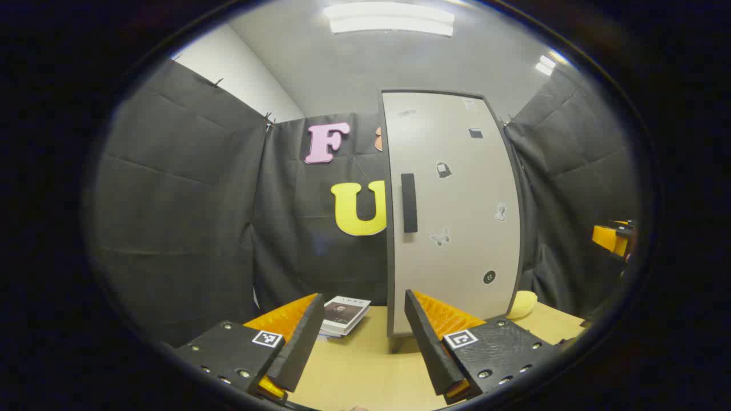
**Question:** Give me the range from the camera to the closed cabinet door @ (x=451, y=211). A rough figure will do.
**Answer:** 393 millimetres

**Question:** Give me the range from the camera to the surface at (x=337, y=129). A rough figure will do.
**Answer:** 1167 millimetres

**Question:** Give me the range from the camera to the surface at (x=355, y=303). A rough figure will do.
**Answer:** 702 millimetres

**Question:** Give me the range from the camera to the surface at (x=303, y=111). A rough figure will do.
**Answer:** 2612 millimetres

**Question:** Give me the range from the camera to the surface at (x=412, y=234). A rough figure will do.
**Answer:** 416 millimetres

